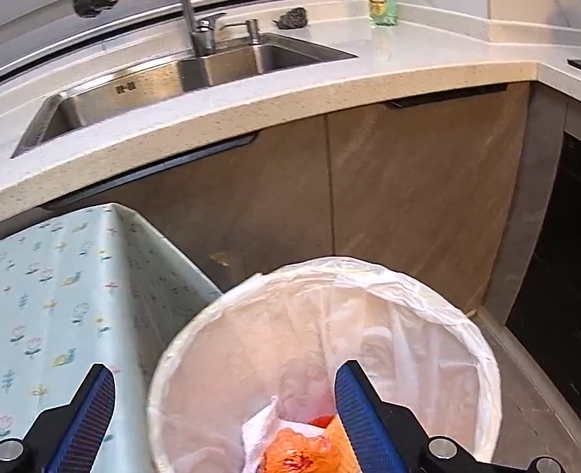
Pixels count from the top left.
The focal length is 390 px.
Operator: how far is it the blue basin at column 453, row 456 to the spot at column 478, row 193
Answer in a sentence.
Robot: The camera can't see the blue basin from here.
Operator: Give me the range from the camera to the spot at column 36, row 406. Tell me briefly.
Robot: Approximately 222 mm.
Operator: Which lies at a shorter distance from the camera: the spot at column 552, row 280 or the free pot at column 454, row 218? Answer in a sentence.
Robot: I can't find the free pot in this picture.
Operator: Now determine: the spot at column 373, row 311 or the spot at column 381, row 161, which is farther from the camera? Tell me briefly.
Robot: Looks like the spot at column 381, row 161.
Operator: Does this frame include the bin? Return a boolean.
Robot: True
